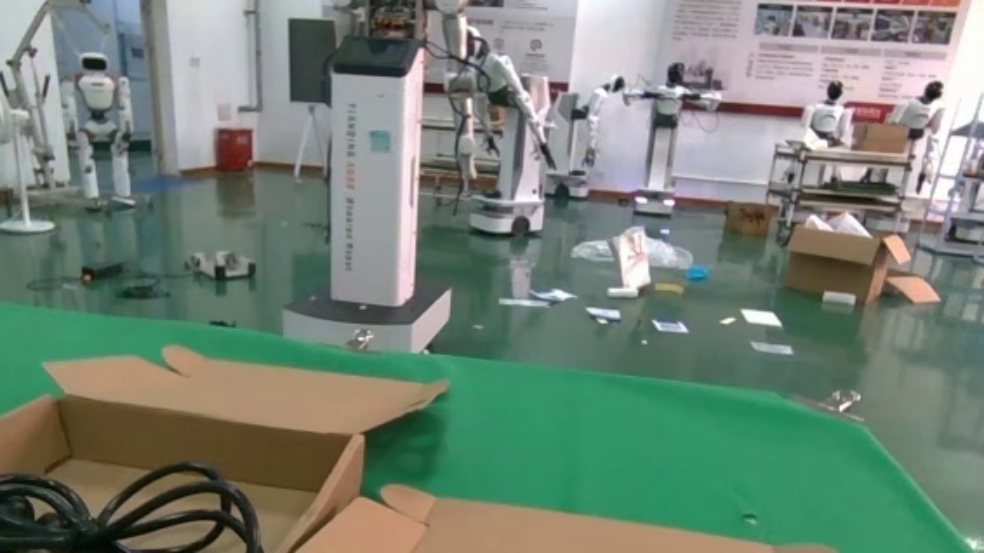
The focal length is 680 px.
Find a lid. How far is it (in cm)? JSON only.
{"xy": [266, 395], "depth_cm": 62.6}
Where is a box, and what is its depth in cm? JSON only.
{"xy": [279, 430], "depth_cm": 50.6}
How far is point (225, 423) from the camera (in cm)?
51.2
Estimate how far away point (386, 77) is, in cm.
235.5
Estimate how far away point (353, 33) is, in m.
2.58
